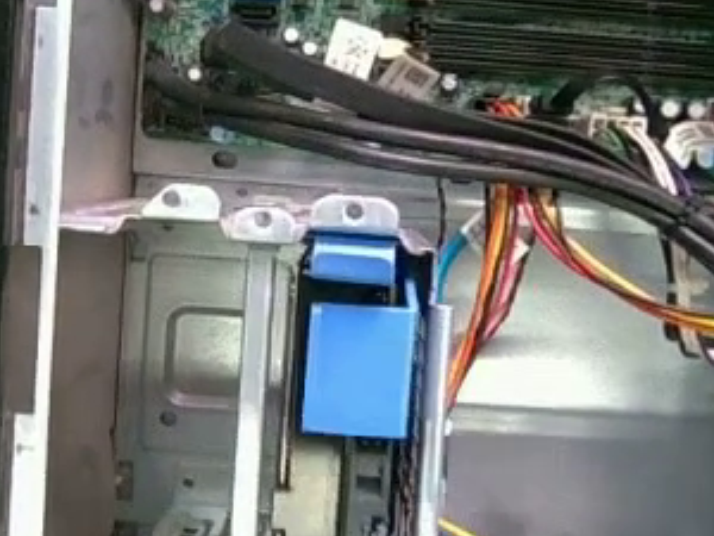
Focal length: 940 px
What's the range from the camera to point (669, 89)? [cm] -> About 32.2 cm.
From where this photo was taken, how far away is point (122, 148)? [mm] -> About 319 mm.
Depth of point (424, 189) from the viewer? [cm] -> About 31.9 cm.
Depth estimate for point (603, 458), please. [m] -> About 0.355 m.
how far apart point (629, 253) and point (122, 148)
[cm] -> About 18.6 cm.
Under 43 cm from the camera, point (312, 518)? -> Yes.
